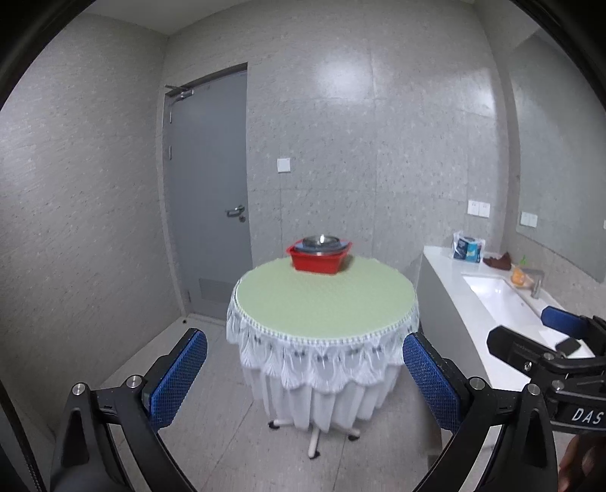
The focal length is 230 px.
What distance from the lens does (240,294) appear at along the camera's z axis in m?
0.695

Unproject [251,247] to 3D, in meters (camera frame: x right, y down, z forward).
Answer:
(-0.392, -0.110, 1.671)

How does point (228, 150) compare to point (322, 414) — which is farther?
point (228, 150)

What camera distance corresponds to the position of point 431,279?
3.613 ft

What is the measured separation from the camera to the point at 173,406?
69 mm

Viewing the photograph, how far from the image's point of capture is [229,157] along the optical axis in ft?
5.030

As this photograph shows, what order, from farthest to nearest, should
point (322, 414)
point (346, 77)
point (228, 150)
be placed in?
1. point (228, 150)
2. point (346, 77)
3. point (322, 414)

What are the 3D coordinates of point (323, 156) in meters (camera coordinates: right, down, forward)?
(0.107, -0.656, 1.341)

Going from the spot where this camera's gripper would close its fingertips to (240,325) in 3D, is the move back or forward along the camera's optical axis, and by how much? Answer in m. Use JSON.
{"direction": "forward", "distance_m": 0.462}

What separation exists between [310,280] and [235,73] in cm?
171.2

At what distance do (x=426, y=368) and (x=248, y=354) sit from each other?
57.5 centimetres

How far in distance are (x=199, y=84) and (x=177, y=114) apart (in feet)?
1.108

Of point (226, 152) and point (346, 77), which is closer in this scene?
point (346, 77)

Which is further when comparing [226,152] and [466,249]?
[226,152]

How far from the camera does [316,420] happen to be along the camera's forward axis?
62.4 centimetres

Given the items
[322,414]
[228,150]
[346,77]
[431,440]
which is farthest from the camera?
[228,150]

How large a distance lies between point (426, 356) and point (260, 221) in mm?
1578

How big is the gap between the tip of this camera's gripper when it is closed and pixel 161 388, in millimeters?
85

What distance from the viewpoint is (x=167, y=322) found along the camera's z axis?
6.557 ft

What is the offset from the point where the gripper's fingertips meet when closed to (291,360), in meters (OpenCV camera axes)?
(-0.034, 0.201, 0.402)

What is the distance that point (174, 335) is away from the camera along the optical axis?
187.1cm

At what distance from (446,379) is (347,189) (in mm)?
1400

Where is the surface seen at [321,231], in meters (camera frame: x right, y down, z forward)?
(0.101, -0.198, 1.487)

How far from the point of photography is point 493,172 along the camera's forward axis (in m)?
1.059

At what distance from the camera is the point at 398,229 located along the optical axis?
1.353 metres

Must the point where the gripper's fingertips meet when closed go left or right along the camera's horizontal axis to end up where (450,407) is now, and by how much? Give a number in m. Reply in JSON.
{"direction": "right", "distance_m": 0.052}

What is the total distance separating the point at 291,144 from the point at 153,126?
1384mm
